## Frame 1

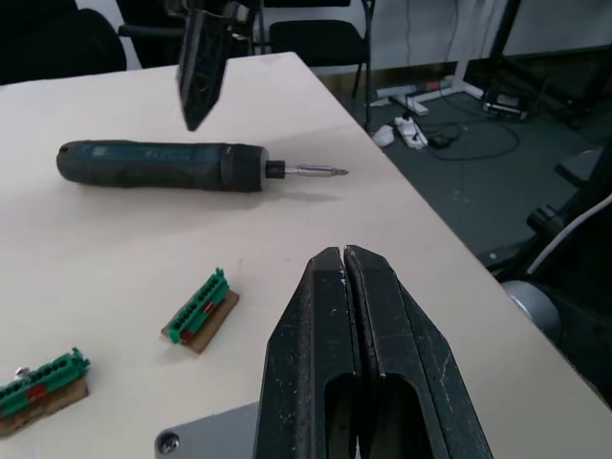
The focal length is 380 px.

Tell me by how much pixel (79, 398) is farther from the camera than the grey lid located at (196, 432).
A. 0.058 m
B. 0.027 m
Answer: A
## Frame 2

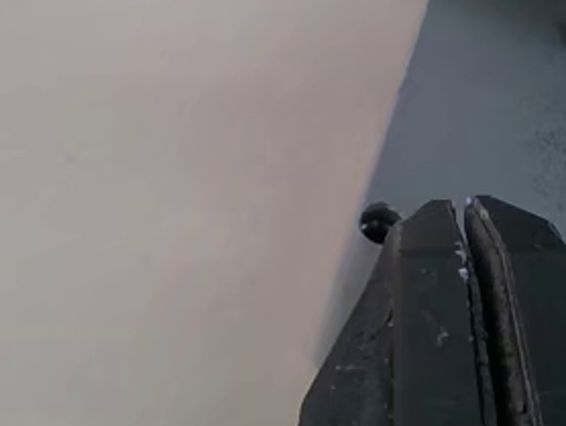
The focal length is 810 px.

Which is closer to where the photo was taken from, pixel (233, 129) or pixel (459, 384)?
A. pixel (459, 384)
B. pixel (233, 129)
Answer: A
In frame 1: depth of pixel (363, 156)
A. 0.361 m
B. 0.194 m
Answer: A
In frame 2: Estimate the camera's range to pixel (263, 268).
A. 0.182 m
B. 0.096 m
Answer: A
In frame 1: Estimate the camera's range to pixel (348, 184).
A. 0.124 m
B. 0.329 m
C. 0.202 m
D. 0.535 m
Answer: B
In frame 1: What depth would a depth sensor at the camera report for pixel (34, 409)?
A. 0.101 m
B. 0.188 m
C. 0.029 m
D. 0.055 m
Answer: B
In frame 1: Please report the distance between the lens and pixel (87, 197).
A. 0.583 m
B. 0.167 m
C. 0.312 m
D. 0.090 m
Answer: C
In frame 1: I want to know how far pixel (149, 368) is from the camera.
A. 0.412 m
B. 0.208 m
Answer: B
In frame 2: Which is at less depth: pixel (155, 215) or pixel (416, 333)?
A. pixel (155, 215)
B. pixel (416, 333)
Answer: B
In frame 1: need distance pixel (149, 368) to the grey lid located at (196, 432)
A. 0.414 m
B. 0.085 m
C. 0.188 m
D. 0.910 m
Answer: B
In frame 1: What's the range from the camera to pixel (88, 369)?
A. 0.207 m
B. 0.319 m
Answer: A
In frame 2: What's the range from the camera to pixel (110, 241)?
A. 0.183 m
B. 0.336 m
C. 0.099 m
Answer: A
